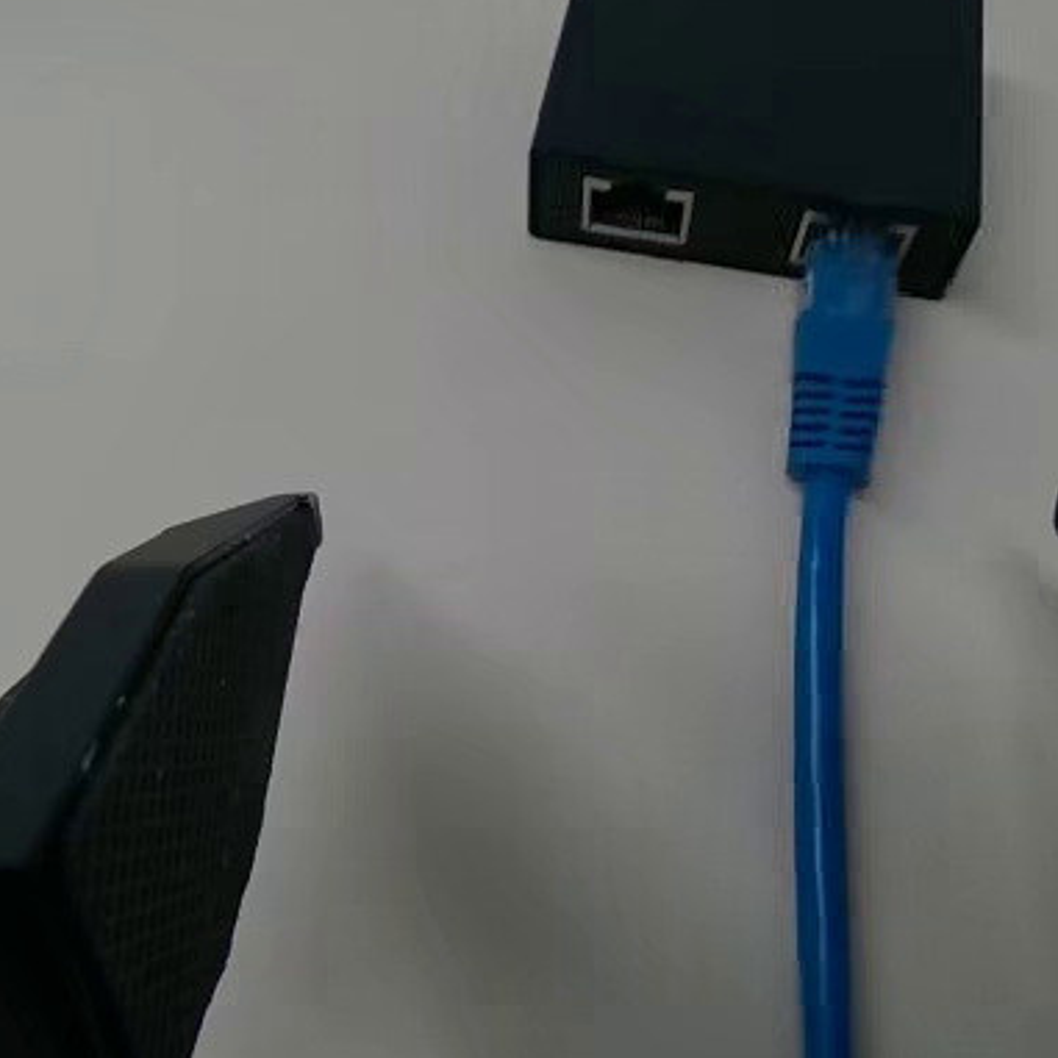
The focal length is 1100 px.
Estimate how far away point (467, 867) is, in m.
0.108
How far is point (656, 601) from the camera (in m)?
0.122
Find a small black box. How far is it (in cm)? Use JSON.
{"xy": [756, 93], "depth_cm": 13.7}
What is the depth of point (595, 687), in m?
0.118
